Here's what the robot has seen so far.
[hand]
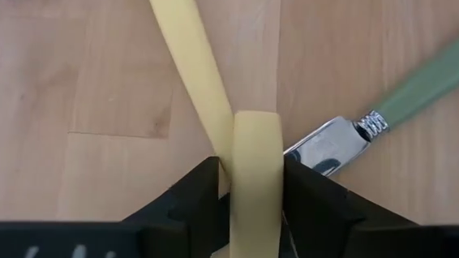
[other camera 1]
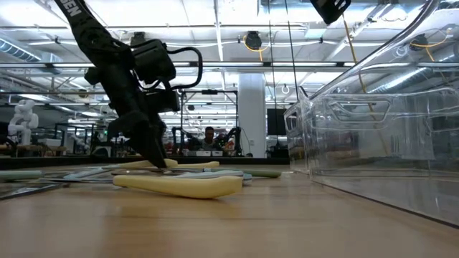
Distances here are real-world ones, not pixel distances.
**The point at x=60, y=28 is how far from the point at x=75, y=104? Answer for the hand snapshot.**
approximately 3.9 cm

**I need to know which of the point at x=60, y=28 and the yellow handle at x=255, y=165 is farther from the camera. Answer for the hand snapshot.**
the point at x=60, y=28

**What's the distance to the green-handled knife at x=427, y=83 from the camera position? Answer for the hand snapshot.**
approximately 10.5 cm

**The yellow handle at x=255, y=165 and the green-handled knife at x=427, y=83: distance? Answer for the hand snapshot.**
approximately 7.8 cm

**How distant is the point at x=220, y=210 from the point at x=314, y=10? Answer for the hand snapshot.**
approximately 9.6 cm

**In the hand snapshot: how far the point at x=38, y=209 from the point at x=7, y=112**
approximately 4.7 cm

